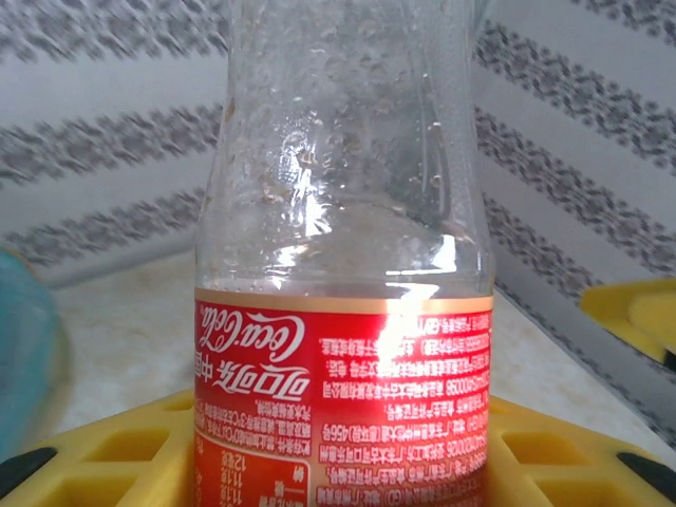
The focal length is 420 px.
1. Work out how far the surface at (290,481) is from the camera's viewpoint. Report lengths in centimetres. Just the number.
5.8
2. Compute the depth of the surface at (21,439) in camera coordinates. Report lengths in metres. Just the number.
0.228
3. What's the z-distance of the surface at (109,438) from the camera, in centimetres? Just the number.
6.9
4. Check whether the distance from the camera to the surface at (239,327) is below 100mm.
Yes
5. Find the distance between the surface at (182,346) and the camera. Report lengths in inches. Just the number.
21.8
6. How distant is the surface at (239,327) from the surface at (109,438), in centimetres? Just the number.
3.1
